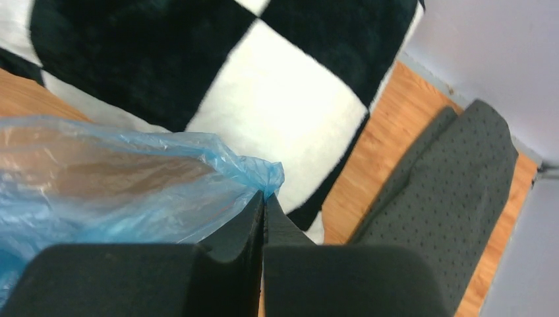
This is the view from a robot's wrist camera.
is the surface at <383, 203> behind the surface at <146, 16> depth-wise yes
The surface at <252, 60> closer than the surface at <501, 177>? yes
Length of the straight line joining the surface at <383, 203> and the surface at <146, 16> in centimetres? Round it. The estimated distance from the surface at <146, 16> to the surface at <383, 203> is 41 centimetres.
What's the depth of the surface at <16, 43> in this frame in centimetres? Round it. Relative to the camera, the surface at <16, 43> sits at a depth of 26 centimetres.
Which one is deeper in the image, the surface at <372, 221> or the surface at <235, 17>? Of the two, the surface at <235, 17> and the surface at <372, 221>, the farther is the surface at <372, 221>.
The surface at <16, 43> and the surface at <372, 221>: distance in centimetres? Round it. The Euclidean distance from the surface at <16, 43> to the surface at <372, 221> measures 48 centimetres.
